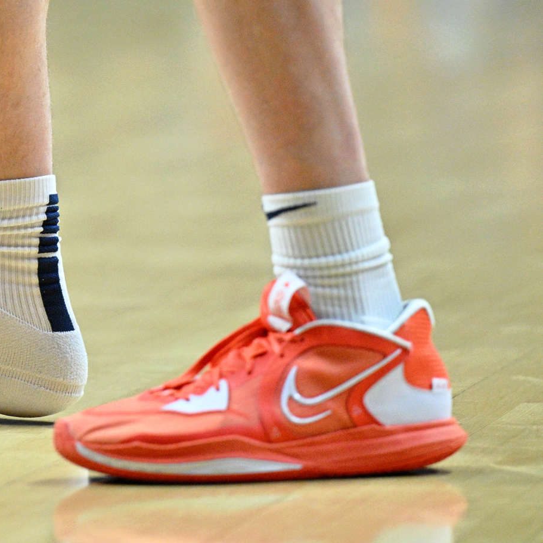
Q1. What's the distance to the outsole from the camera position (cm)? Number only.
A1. 146

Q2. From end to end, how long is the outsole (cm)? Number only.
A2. 29

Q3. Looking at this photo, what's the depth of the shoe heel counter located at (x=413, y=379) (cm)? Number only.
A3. 147

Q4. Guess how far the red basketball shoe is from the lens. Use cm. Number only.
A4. 147

